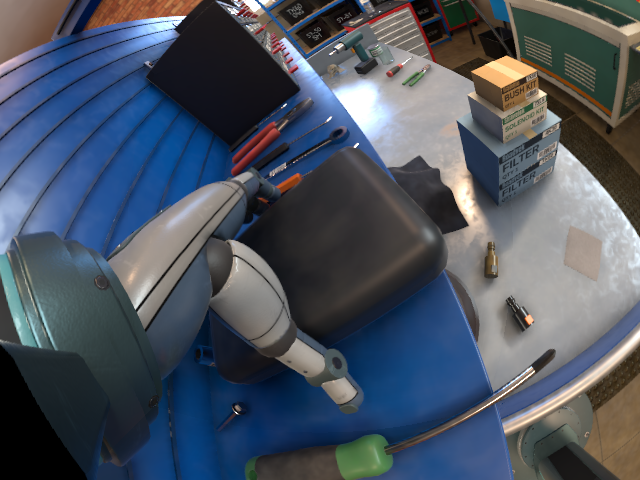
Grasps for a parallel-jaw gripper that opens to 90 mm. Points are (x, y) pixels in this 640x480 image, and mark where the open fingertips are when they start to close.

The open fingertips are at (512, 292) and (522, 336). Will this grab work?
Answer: Yes

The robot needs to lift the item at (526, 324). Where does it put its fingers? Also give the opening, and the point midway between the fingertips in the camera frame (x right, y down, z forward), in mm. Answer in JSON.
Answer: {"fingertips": [[507, 321], [526, 305]], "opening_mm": 49, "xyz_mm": [361, 135, 332]}

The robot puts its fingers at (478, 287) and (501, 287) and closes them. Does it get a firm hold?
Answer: No

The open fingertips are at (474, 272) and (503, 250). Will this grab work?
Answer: Yes

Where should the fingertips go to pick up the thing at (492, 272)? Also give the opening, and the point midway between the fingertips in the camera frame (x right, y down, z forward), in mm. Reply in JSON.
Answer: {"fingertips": [[479, 260], [502, 261]], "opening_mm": 49, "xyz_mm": [340, 42, 405]}

